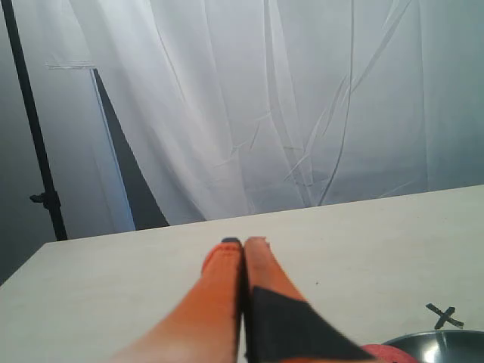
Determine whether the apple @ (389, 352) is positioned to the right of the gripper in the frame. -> Yes.
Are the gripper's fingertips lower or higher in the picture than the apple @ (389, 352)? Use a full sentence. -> The gripper's fingertips are higher in the picture.
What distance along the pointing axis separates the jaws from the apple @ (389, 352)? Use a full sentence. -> The approach-axis offset between the TCP and the apple @ (389, 352) is 15.5 cm.
